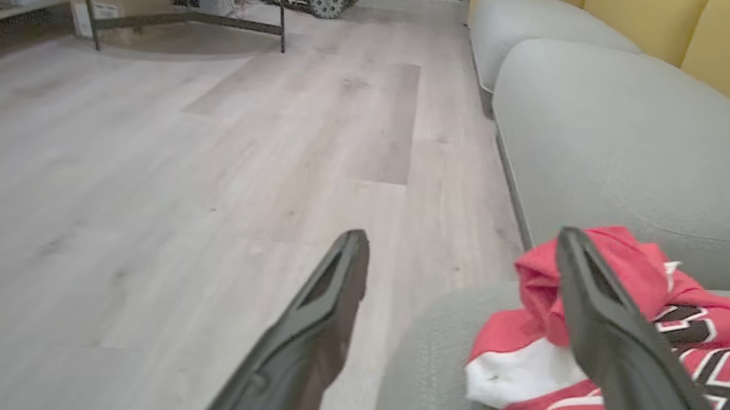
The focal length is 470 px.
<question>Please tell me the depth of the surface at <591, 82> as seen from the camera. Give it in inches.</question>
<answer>40.1 in</answer>
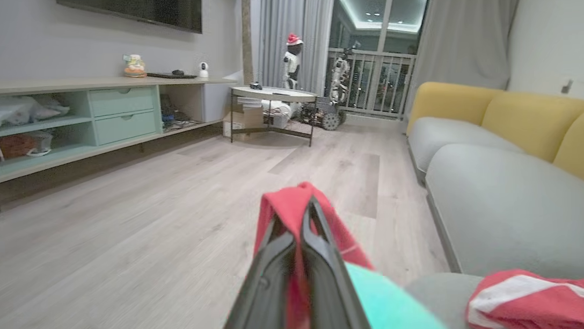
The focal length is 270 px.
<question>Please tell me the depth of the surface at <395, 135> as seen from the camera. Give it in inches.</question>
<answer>131.6 in</answer>
